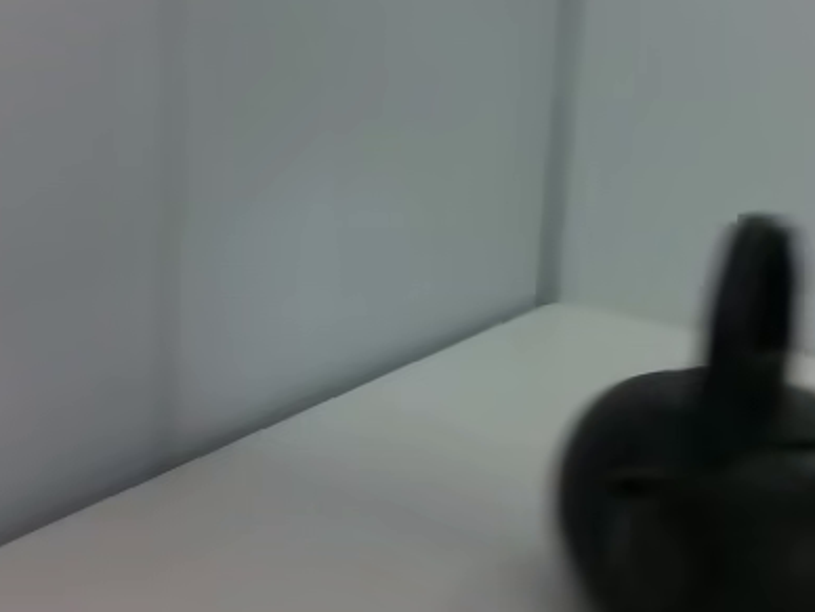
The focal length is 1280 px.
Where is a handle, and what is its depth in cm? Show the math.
Position in the image: (750, 320)
Edge pixels: (735, 451), (764, 217)
Size in the image = √((764 - 735)² + (451 - 217)²) = 236 px
Real size ≈ 8.5 cm
Depth = focal length · real size / size in the image = 1280 · 8.5 / 236 = 46.1 cm
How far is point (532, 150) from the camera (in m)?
0.85
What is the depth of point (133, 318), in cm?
55.7
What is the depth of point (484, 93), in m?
0.78
